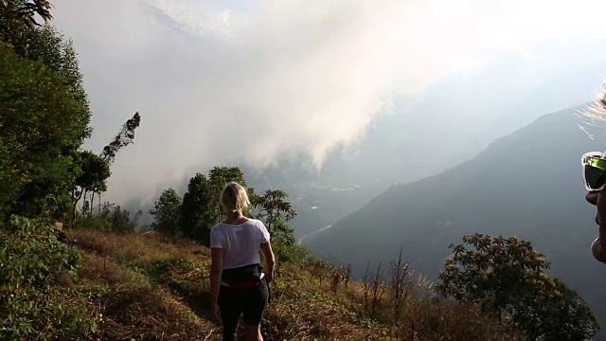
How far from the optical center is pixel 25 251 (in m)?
3.91

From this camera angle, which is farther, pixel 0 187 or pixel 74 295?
pixel 0 187

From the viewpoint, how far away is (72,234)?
588 inches

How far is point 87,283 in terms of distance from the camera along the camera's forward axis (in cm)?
666

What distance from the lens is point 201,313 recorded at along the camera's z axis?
679 centimetres

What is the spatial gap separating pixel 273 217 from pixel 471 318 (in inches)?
459

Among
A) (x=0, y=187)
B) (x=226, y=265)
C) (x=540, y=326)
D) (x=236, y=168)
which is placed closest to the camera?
(x=226, y=265)

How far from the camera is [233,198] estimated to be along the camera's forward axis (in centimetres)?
374

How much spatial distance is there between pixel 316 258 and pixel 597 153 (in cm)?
1636

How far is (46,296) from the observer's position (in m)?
3.87

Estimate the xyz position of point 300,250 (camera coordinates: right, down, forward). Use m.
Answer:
(-0.10, 3.34, 18.02)

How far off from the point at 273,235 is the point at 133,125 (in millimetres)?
22045

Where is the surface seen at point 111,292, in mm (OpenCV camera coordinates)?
(-2418, 1535, 5438)

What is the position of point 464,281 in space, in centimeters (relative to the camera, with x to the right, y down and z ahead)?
(459, 316, 1226)

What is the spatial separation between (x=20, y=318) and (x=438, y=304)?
579 centimetres

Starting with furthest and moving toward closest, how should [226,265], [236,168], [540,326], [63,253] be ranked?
[236,168]
[540,326]
[63,253]
[226,265]

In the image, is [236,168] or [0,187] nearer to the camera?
[0,187]

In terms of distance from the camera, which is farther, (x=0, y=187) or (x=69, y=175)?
(x=69, y=175)

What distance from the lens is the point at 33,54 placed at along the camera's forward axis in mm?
16312

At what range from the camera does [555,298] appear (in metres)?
13.8

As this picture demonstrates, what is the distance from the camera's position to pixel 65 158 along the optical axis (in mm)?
13891

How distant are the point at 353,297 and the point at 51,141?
9.41 m

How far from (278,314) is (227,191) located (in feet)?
7.90
